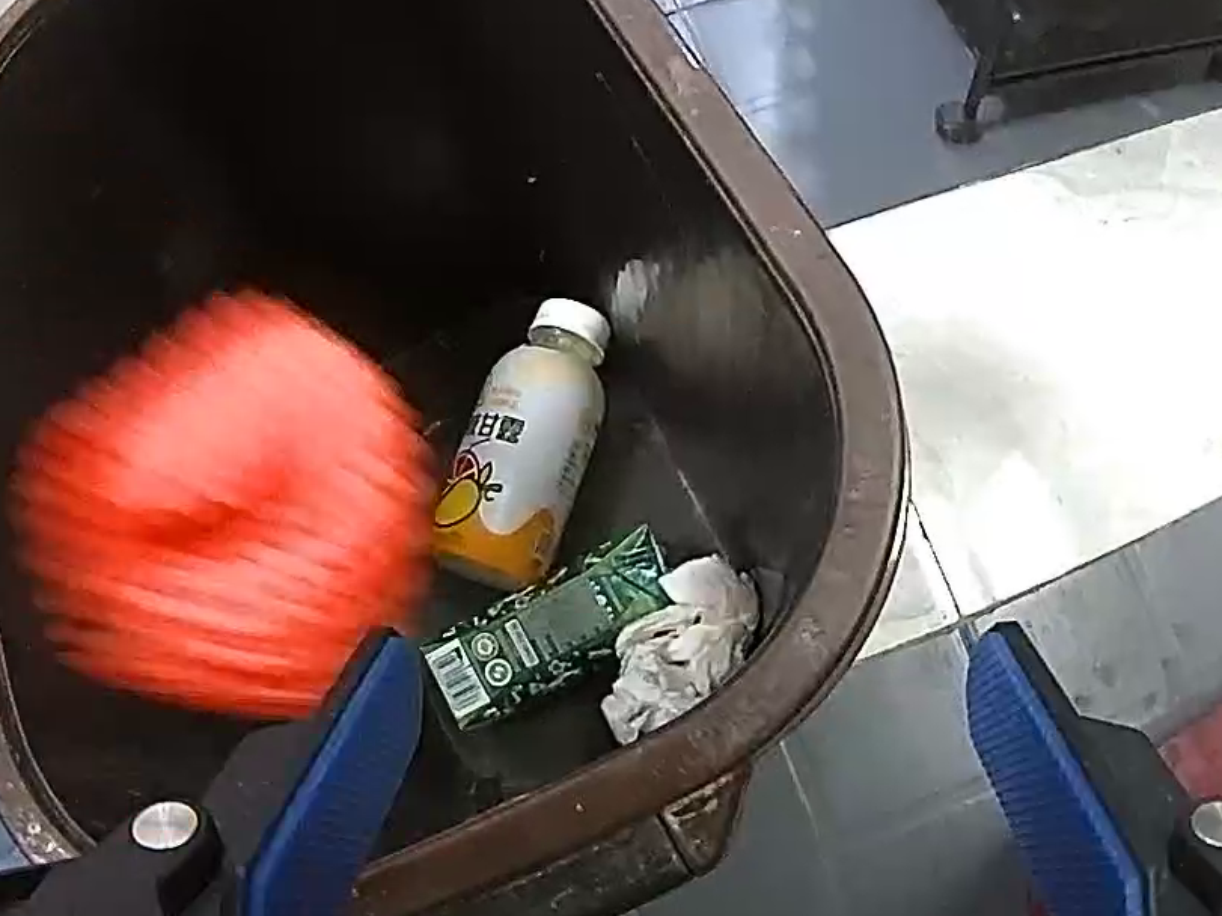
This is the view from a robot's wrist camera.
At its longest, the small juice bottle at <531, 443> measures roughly 14.4 centimeters.
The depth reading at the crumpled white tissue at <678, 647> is 40.0 centimeters.
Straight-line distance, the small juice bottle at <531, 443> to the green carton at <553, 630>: 8.7 centimeters.
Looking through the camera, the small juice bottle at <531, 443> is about 42.6 centimeters away.
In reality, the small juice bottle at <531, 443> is 6.0 centimeters wide.
